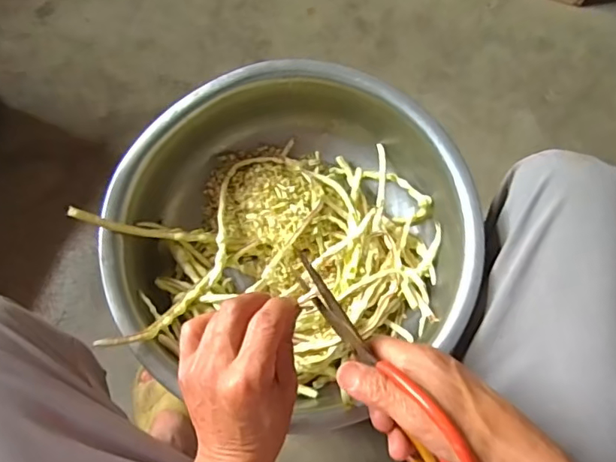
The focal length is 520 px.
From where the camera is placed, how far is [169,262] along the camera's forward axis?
55.5cm

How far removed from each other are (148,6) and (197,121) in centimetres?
70.2

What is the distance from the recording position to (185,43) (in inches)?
41.26

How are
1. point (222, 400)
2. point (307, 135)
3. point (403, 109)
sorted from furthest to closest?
point (307, 135) → point (403, 109) → point (222, 400)

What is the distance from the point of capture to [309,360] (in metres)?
0.50

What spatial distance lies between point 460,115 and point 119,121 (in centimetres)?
65.7

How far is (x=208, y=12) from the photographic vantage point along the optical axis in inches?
42.90

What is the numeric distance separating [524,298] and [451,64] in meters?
0.72

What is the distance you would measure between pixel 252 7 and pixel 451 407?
0.99 meters

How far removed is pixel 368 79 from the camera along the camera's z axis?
0.51m

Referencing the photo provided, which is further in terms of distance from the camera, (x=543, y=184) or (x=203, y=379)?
(x=543, y=184)

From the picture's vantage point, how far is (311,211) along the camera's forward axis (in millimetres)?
555

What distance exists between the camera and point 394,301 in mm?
532

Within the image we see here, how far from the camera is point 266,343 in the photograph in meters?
0.35

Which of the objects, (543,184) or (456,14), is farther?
(456,14)

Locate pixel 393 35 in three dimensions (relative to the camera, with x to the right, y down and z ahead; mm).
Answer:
(177, -407, 1086)

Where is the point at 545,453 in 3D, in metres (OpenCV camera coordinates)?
(0.145, 0.135, 0.318)

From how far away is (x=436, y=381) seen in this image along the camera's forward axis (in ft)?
1.13

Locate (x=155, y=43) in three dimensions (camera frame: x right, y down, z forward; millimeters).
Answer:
(-306, -375, 1046)

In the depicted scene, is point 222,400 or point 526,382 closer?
point 222,400

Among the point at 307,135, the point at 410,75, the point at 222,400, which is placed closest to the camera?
the point at 222,400

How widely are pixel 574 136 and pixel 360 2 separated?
20.40 inches

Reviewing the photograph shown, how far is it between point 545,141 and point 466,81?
7.55 inches
